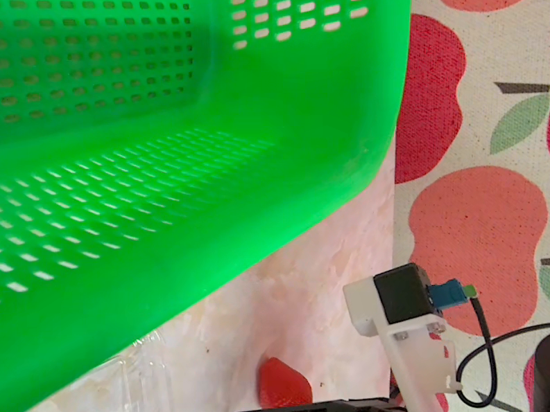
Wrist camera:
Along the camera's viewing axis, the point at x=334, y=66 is 25.1cm out.
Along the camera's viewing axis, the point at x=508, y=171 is 59.0cm out.
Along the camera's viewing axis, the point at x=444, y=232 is 63.1cm out.
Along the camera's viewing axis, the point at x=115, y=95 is 21.2cm out.
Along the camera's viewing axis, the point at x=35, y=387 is 8.3cm out.
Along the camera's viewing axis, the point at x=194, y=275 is 12.4cm out.
